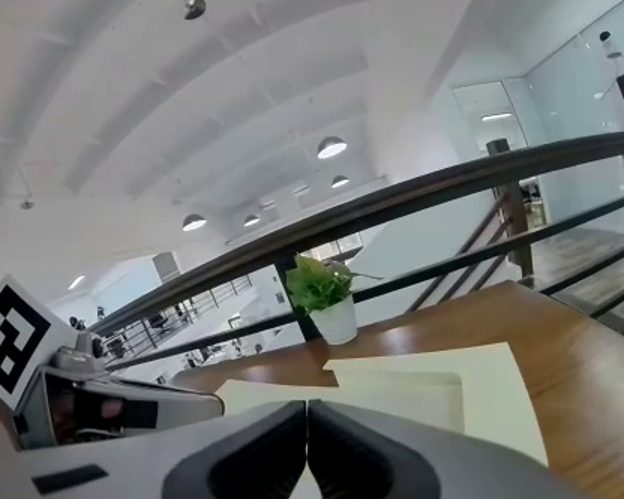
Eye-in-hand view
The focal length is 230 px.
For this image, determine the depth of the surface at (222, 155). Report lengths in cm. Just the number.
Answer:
451
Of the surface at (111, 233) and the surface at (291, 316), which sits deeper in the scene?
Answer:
surface at (111, 233)
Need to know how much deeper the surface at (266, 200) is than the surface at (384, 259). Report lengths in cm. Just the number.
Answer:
430
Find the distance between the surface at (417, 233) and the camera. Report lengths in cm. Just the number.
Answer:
204
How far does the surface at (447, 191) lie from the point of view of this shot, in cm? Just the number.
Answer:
50
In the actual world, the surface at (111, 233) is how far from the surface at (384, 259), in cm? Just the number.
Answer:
522
